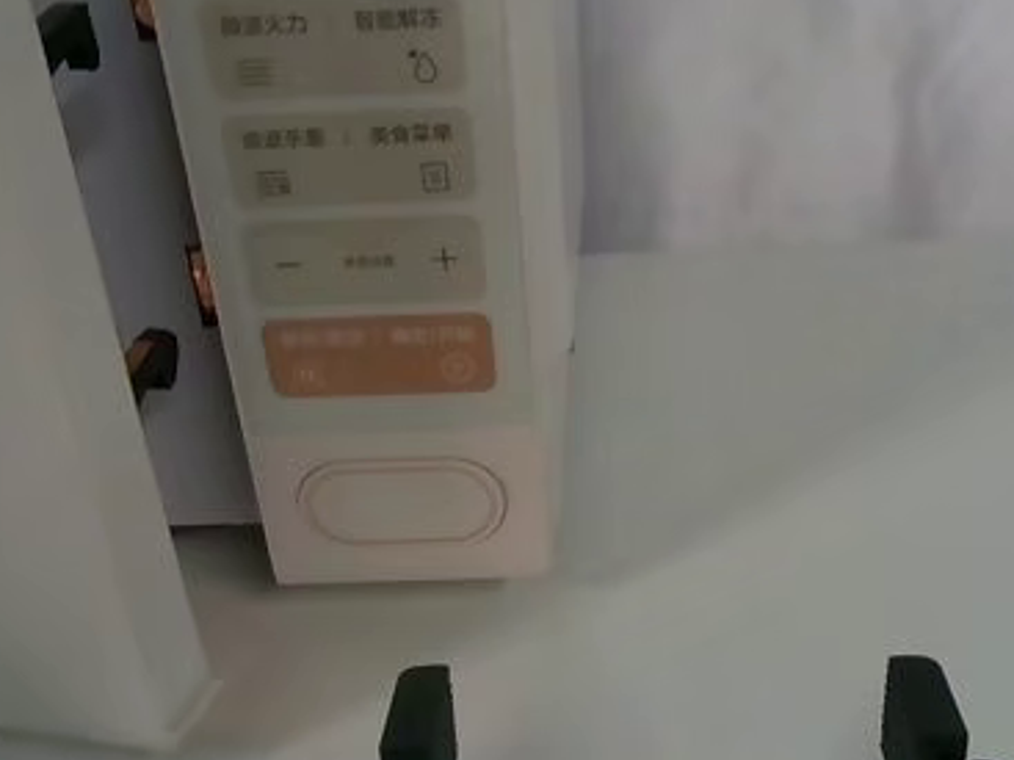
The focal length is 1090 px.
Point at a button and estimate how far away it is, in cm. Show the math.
Pixel: (363, 504)
Endpoints: (302, 502), (504, 502)
Apparent size = 504 − 302 = 202 px
True size ≈ 5.6 cm
Depth = focal length × true size / apparent size = 1090 × 5.6 / 202 = 30.2 cm
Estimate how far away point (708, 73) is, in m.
0.60
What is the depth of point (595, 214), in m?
0.63
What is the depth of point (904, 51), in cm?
59.4
